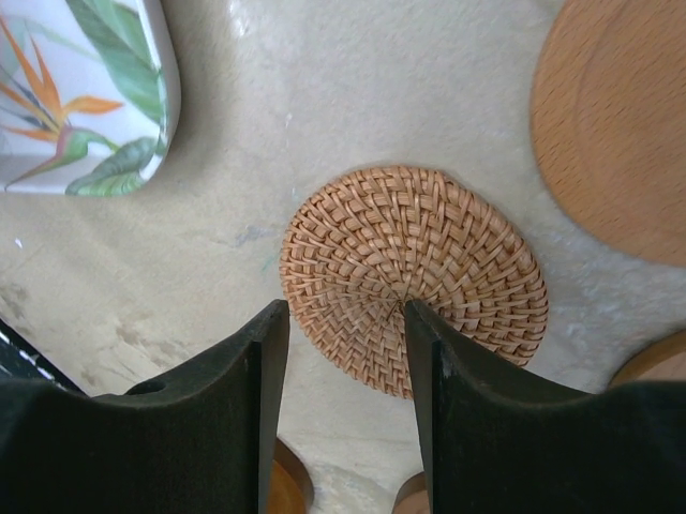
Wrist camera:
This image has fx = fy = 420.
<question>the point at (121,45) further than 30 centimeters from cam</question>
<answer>no</answer>
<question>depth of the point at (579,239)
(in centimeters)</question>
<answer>Roughly 12.5 centimeters.</answer>
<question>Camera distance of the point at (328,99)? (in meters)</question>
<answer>It's 0.132 meters away.</answer>
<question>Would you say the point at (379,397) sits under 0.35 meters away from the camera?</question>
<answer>yes</answer>
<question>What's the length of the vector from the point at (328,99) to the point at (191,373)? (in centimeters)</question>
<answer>Somewhere around 9.1 centimeters.</answer>
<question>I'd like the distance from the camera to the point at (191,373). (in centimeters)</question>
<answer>It's about 8.4 centimeters away.</answer>
